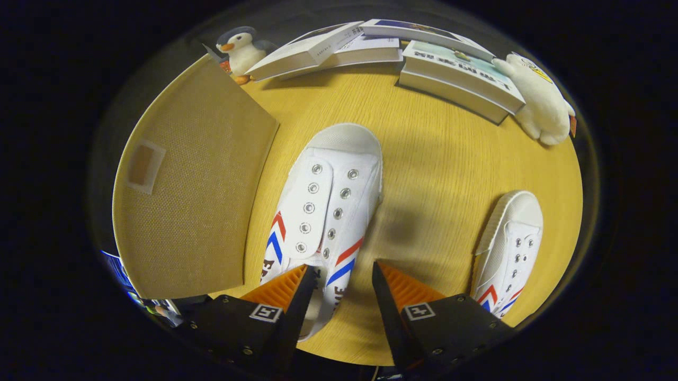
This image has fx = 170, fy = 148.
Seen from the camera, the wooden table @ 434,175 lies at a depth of 16cm.
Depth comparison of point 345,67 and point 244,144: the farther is point 345,67.
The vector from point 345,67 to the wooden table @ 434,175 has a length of 27cm.
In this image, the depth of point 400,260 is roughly 15cm.
